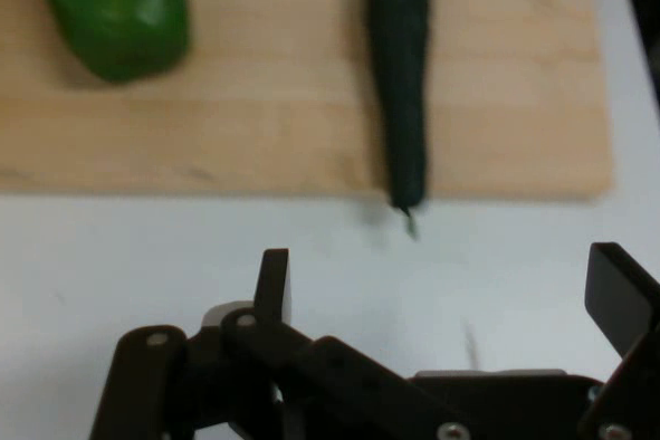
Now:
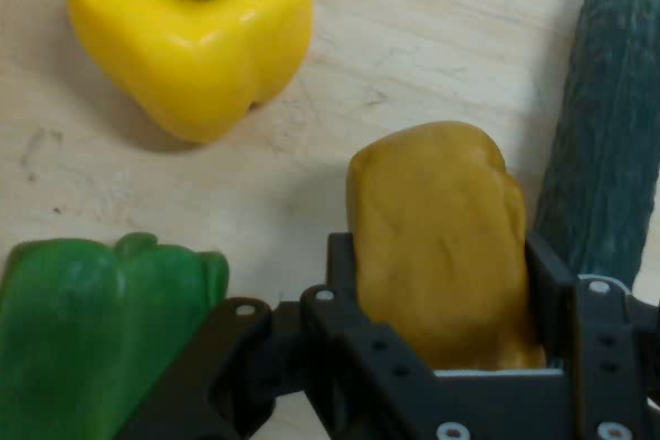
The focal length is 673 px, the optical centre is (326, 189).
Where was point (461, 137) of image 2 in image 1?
out of view
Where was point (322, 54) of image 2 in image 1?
out of view
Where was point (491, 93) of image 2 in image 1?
out of view
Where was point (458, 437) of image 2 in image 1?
on the gripper
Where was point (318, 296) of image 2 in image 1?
on the gripper
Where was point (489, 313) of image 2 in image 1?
out of view
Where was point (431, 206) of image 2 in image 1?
out of view
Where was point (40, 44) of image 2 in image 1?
out of view
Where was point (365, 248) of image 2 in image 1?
out of view
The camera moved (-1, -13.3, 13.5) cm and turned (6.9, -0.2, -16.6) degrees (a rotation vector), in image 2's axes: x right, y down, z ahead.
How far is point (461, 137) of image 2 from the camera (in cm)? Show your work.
In image 1: out of view, so can't triangulate
Estimated depth ~ 19.0 cm
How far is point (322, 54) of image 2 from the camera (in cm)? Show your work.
In image 1: out of view, so can't triangulate
Estimated depth ~ 27.7 cm
